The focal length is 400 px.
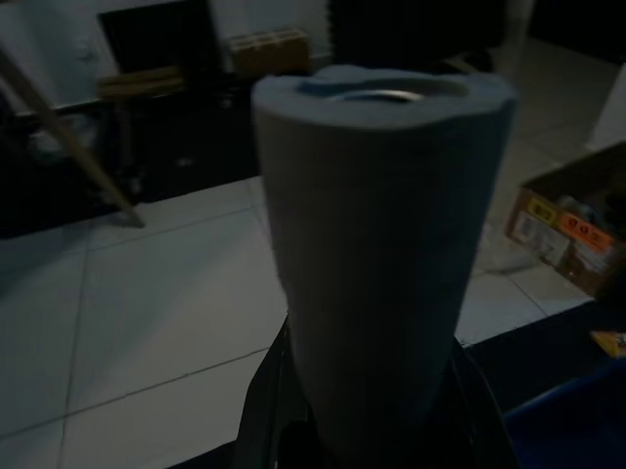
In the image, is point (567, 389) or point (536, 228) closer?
point (567, 389)

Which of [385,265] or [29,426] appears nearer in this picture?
[385,265]

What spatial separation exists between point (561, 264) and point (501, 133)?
117.4cm

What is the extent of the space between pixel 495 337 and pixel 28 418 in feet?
3.430

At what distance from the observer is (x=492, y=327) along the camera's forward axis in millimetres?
957

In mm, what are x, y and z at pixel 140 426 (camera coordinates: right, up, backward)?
(-364, -398, -832)

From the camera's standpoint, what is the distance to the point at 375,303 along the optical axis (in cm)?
6.6

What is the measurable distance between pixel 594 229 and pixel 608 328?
233mm

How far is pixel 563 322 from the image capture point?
948 millimetres

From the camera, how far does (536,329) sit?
0.940 meters

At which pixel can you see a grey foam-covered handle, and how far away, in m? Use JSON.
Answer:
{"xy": [376, 245], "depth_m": 0.062}

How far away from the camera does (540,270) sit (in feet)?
3.546

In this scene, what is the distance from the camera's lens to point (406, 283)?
0.064 m

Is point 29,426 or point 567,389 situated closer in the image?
point 567,389

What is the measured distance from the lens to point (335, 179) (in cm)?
5.9

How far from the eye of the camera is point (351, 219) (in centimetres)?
6.1

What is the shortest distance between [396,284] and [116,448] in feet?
3.109

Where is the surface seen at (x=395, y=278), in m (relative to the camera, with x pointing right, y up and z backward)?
(0.013, -0.007, -0.064)
